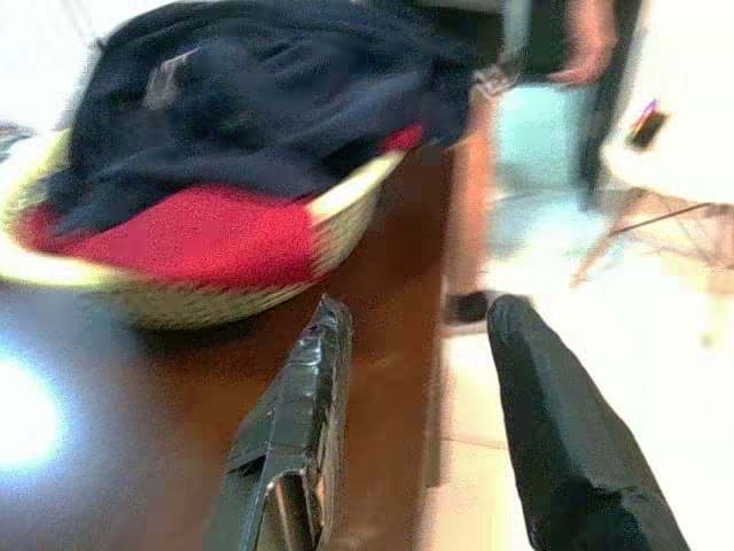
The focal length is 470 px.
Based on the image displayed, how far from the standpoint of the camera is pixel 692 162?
908 mm

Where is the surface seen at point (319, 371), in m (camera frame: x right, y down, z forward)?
(-0.008, 0.016, 0.077)

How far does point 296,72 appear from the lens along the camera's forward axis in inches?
10.24

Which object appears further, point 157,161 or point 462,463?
point 462,463

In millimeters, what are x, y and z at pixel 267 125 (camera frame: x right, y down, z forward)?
(-54, -77, 244)

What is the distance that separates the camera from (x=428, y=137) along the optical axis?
11.86 inches

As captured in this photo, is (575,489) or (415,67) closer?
(575,489)

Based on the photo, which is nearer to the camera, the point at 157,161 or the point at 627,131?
the point at 157,161

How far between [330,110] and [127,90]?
12.6cm

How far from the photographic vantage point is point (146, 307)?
0.263 metres

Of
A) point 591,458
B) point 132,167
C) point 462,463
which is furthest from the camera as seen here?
point 462,463

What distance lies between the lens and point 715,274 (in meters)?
1.128

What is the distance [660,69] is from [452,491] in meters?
0.985

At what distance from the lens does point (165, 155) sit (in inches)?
9.69

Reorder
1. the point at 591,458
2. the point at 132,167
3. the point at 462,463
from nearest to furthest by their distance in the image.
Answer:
1. the point at 591,458
2. the point at 132,167
3. the point at 462,463

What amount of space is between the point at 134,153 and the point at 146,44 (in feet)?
0.222

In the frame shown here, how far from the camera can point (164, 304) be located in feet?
0.855

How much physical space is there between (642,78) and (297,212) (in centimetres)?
114.6

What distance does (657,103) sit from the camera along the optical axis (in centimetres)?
102.4

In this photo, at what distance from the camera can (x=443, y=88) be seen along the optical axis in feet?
0.999

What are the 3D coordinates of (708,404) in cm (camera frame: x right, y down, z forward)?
(64.4, 24.8, 89.4)

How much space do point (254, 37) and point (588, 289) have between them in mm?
1068
